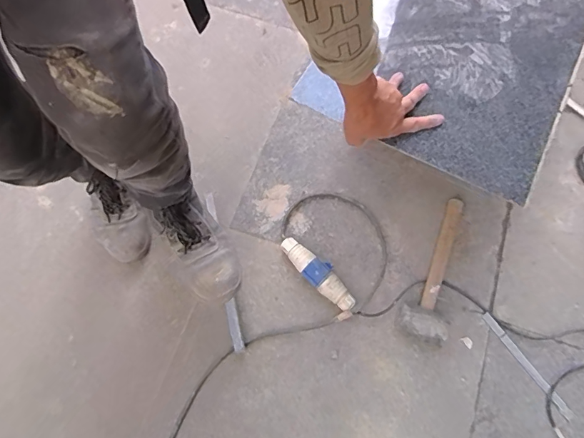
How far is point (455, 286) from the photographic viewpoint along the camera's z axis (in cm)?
92.9

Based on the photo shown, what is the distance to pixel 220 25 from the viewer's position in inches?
47.12

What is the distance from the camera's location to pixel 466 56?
72.0cm

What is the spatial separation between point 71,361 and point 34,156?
51.2 centimetres

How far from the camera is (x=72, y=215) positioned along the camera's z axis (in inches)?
38.30

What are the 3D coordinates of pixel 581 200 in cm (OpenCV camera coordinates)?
(70.3, -4.4, 102.3)

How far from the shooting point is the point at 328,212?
0.990 metres

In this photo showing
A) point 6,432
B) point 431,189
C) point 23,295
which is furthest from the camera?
point 431,189

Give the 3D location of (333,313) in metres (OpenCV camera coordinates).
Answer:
(0.089, 0.202, 0.899)

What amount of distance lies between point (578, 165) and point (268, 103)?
2.595 ft

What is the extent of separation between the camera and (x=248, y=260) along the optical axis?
3.091 feet

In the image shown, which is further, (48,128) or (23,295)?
(23,295)

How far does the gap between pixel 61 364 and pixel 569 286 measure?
43.05 inches

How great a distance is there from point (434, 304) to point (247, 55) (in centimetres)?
80.9

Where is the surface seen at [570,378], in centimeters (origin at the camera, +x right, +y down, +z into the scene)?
(57.1, 32.8, 86.6)

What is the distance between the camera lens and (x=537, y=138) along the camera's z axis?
66.9 cm

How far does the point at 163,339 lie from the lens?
878mm

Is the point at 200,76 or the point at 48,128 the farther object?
the point at 200,76

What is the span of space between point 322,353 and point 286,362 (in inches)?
3.00

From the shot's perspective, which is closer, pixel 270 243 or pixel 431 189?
pixel 270 243

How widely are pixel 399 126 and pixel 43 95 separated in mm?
465

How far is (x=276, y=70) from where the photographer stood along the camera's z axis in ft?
3.761

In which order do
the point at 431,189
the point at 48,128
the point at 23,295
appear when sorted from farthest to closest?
1. the point at 431,189
2. the point at 23,295
3. the point at 48,128
